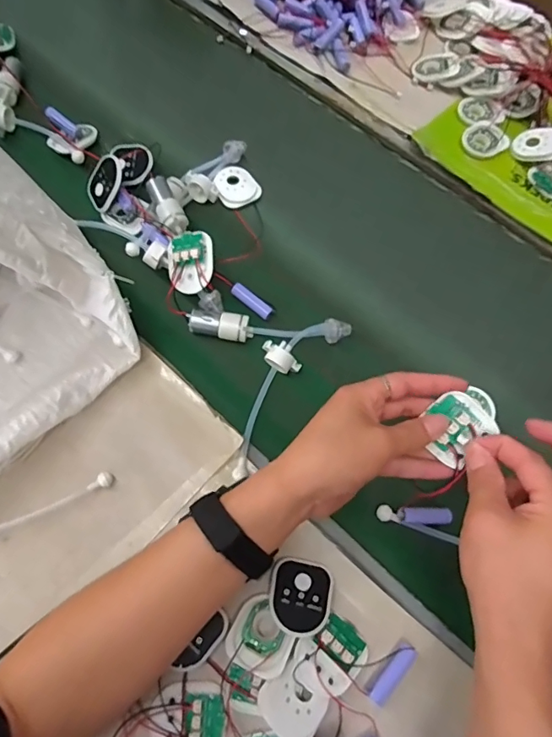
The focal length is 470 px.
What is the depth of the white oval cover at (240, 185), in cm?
56.1
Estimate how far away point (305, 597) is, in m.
0.38
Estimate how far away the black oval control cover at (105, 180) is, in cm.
53.3
